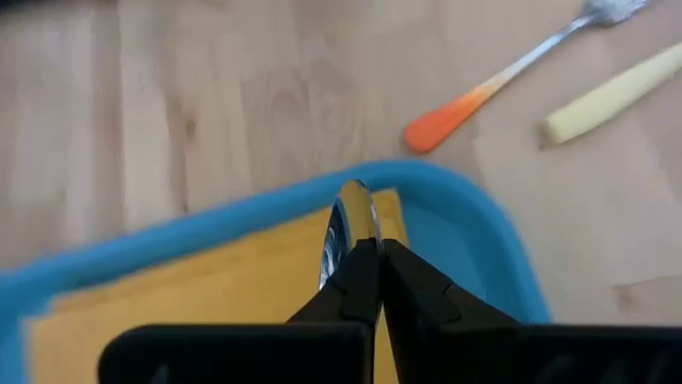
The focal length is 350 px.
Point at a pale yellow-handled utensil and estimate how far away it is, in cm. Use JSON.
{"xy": [593, 108], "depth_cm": 20.3}
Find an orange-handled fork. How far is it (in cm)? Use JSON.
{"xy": [429, 129], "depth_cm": 21.7}
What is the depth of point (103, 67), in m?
0.274
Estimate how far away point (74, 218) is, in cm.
24.4
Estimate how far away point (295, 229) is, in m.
0.201
